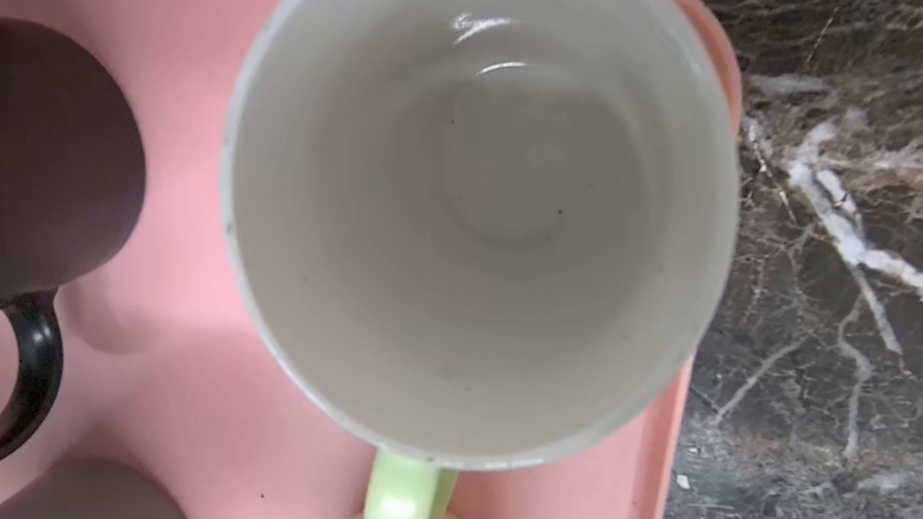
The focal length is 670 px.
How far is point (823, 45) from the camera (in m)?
0.18
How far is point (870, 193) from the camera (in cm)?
19.3
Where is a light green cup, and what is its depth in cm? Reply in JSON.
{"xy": [506, 130], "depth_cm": 19.0}
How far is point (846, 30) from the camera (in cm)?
18.3
